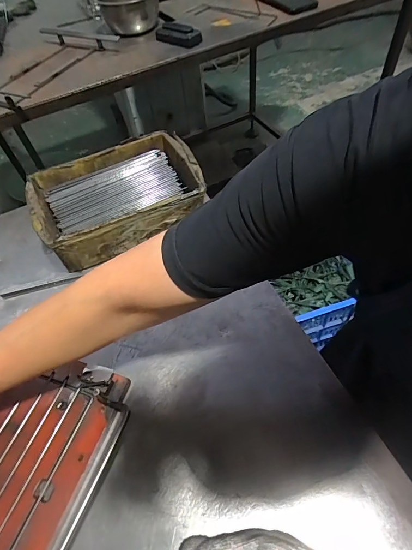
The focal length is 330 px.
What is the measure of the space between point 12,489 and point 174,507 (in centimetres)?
16.4

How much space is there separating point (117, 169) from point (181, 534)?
19.77 inches

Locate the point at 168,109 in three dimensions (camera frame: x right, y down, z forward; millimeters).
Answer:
(-181, -798, 1614)

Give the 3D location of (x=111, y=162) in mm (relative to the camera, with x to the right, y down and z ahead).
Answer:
(-161, -193, 571)

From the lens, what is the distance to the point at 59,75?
697mm

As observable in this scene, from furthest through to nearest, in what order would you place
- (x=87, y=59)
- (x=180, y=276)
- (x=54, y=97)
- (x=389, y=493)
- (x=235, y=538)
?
(x=87, y=59), (x=54, y=97), (x=389, y=493), (x=235, y=538), (x=180, y=276)

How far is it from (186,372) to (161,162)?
13.97 inches

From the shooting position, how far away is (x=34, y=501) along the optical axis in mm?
328

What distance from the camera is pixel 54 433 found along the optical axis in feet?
1.192

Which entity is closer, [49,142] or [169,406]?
[169,406]

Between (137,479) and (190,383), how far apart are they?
11.0cm

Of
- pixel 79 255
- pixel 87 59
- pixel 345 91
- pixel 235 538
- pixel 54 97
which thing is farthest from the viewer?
pixel 345 91

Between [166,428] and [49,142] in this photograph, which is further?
[49,142]

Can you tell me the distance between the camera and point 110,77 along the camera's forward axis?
658 mm

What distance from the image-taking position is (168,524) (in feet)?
1.048

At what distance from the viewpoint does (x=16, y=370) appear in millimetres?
307

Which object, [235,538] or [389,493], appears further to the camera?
[389,493]

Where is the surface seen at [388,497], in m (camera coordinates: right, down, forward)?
(0.176, 0.214, 0.322)

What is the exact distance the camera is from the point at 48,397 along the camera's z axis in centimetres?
38.6

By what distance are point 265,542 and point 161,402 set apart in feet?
0.540

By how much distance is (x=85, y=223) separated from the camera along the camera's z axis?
0.522 metres

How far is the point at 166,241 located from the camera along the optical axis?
0.892 ft

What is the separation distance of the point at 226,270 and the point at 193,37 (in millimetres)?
652
